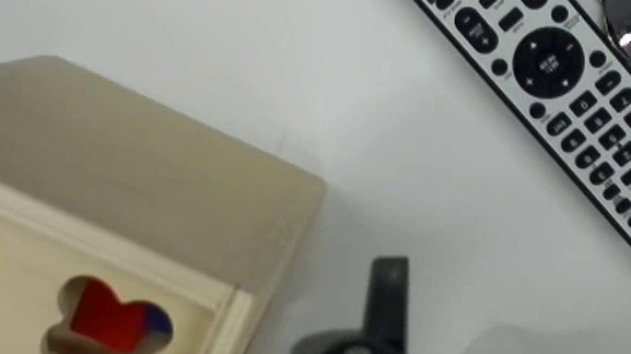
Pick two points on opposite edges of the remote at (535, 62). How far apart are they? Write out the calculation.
Real size ≈ 5.1 cm
Endpoints: (498, 95), (589, 16)
Apparent size = √((589 - 498)² + (95 - 16)²) = 121 px
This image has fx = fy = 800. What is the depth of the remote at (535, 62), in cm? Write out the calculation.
Distance from the camera = focal length × real size / apparent size = 800 × 5.1 / 121 = 33.7 cm
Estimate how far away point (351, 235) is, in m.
0.39
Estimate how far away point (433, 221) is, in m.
0.39
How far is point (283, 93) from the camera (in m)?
0.37
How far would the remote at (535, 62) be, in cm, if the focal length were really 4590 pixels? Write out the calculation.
Distance from the camera = focal length × real size / apparent size = 4590 × 5.1 / 121 = 193.5 cm
